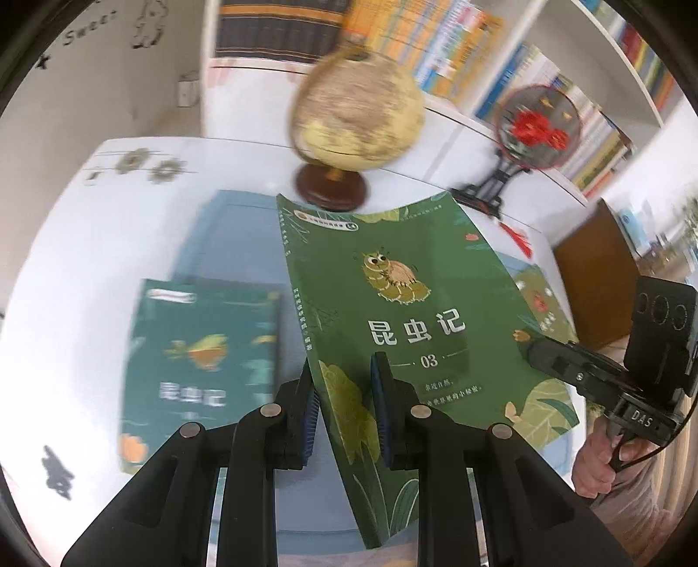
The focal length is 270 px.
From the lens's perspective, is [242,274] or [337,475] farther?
[242,274]

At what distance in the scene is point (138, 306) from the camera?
23.2cm

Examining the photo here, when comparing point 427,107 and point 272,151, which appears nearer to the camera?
point 427,107

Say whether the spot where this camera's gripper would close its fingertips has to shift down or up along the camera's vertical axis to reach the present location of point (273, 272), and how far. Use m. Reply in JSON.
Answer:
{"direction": "up", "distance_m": 0.058}

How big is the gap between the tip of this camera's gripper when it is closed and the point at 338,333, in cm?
1.5

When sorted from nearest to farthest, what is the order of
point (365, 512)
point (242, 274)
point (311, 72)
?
point (365, 512) < point (311, 72) < point (242, 274)

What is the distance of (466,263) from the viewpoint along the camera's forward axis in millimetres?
185

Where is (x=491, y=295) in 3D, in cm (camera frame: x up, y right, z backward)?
(-0.4, 9.9, -16.4)

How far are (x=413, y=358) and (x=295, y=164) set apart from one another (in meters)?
0.46

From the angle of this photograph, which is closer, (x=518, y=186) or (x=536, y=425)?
(x=536, y=425)

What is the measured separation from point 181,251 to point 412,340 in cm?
33.6

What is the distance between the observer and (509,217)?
2.024 ft

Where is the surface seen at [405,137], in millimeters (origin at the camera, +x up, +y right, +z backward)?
(195, 75, -297)

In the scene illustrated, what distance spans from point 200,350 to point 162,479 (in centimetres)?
21.7

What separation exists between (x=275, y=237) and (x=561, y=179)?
68.9 cm

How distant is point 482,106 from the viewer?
399 millimetres

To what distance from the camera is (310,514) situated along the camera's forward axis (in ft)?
0.74

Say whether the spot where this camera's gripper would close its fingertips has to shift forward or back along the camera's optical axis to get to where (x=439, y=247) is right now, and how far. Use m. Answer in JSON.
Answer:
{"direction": "forward", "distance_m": 0.063}

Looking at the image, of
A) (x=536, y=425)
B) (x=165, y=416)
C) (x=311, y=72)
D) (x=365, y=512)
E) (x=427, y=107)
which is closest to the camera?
(x=365, y=512)

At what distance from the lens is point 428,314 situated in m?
0.16

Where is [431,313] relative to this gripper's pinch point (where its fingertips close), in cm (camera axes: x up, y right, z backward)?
(2.0, 5.3, -3.1)

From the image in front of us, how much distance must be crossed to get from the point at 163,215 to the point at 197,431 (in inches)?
16.43

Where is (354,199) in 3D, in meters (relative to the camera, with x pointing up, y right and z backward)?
(0.158, 0.014, -0.451)

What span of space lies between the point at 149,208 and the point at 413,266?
43.6 cm

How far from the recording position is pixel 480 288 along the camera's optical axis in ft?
0.56

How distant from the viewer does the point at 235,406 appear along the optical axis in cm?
22.6

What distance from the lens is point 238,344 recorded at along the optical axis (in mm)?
255
